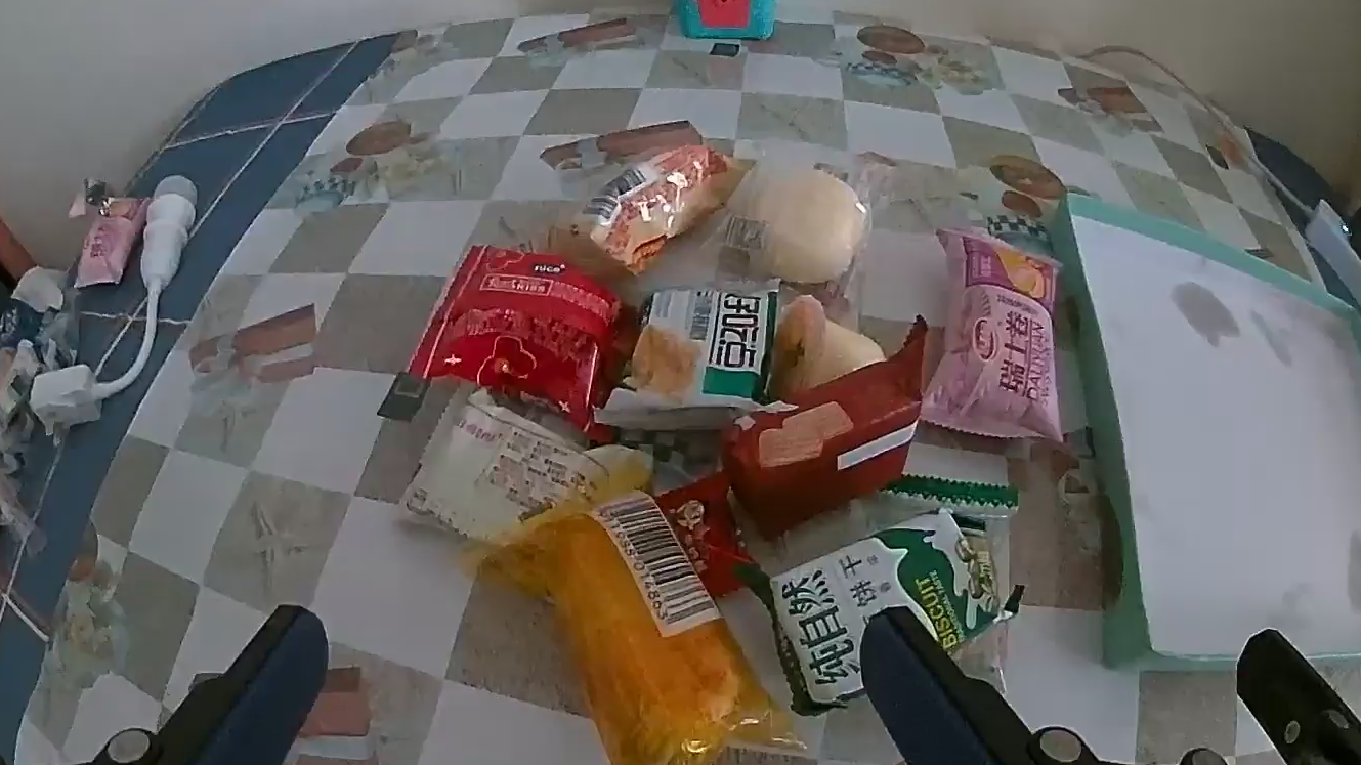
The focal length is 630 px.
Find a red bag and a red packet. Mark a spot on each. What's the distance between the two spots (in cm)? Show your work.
Red bag: pixel (522, 326), depth ≈ 23.6 cm
Red packet: pixel (801, 460), depth ≈ 18.7 cm
Gap in the image plane ≈ 10.3 cm
Depth gap = 23.6 − 18.7 = 4.9 cm
Distance = √(gap in the image plane² + depth gap²) = √(10.3² + 4.9²) = 11.4 cm
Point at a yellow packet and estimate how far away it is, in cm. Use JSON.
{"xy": [671, 686], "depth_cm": 15.8}
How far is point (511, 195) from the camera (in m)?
0.338
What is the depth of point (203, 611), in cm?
23.9
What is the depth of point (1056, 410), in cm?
19.4
